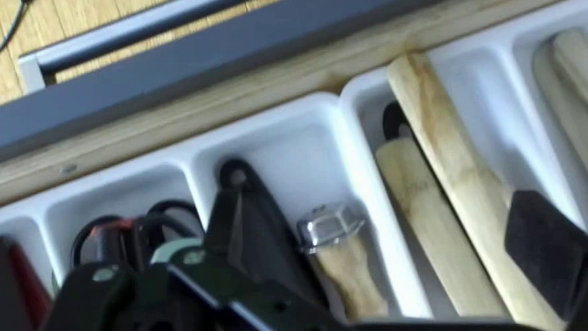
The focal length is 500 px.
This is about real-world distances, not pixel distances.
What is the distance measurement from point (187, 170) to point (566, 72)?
0.22m

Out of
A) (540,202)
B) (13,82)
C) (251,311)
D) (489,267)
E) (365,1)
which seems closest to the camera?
(251,311)

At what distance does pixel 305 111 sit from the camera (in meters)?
0.28

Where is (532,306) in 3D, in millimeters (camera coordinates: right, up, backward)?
(120, -71, -257)

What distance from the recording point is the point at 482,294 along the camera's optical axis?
271mm

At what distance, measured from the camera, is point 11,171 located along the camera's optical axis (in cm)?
23.9

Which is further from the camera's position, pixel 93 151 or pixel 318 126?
pixel 318 126

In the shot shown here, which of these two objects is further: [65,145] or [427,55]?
[427,55]

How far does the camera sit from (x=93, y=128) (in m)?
0.23

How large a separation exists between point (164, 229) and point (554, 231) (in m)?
0.21

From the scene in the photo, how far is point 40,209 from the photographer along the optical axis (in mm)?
273

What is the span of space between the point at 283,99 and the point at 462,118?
0.10 m

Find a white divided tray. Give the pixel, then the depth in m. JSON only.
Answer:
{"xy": [343, 134], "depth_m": 0.286}

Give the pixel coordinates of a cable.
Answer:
[15,28]

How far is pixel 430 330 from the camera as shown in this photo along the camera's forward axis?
0.317 feet

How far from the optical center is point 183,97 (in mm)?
237

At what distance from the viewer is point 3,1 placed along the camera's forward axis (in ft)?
3.73

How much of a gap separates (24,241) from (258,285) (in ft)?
0.85

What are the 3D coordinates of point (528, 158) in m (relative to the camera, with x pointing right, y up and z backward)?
(0.133, 0.004, -0.286)
